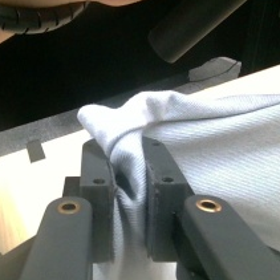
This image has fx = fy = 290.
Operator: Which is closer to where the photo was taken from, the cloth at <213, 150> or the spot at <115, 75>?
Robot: cloth at <213, 150>
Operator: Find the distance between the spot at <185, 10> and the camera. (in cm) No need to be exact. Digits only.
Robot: 20
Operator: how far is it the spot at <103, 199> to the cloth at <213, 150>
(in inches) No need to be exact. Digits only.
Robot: 2
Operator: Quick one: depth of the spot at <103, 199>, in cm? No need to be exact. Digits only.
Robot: 8
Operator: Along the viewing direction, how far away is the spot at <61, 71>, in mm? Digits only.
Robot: 1293
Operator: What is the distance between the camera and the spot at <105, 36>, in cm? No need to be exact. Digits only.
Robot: 129
